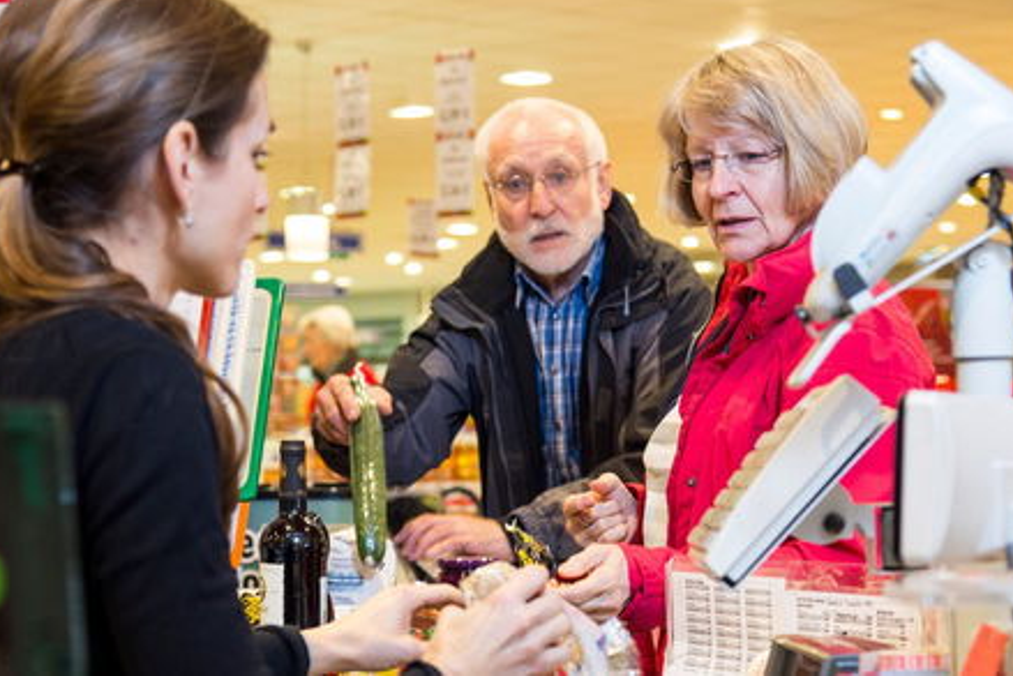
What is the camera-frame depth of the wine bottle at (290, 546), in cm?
251.6
